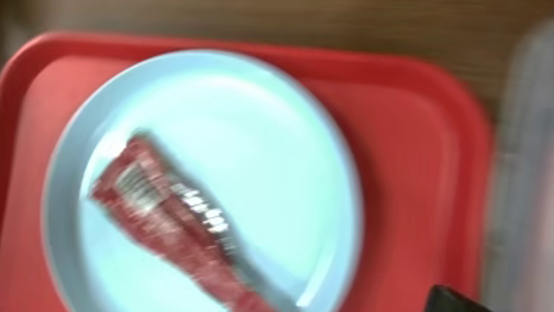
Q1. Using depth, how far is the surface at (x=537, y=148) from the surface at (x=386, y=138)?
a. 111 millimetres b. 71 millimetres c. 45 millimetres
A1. b

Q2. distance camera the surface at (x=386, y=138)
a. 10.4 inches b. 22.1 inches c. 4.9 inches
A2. a

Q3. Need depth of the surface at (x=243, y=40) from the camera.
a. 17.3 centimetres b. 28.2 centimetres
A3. b

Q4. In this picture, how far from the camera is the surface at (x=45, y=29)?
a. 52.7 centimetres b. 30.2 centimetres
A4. b

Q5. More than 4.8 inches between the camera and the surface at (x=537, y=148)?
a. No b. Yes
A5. b

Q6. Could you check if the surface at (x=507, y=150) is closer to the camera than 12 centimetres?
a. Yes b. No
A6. b

